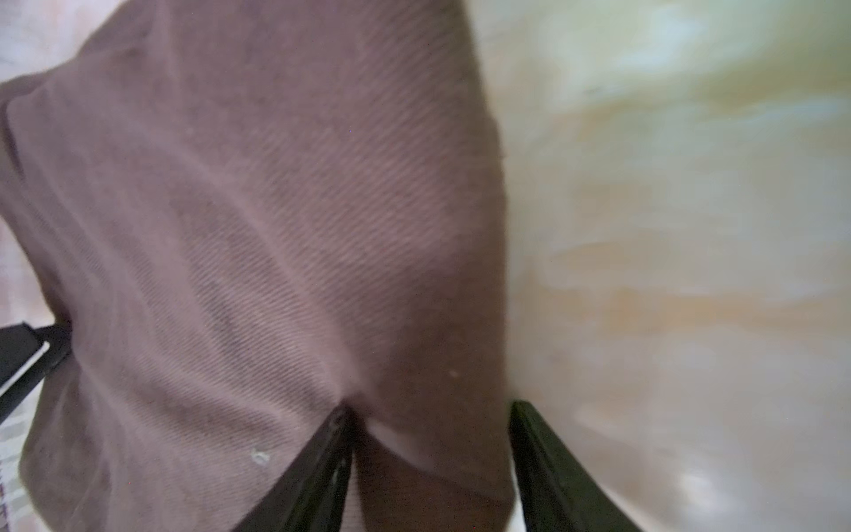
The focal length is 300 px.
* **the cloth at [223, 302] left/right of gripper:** Left.
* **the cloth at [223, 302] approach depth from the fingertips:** 2.0cm.
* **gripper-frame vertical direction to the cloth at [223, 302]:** Up.
